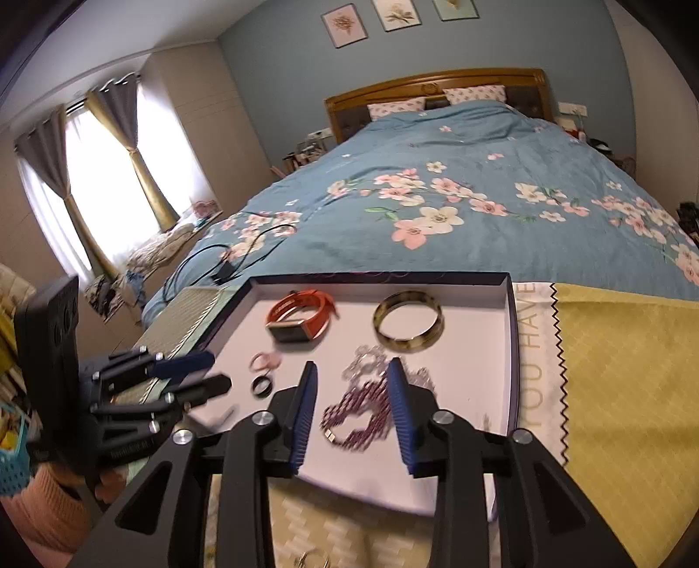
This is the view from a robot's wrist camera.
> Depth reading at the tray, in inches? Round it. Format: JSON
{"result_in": 7}
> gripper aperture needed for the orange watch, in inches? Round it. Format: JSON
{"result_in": 3}
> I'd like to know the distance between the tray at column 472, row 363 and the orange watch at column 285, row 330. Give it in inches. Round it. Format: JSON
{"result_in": 7}
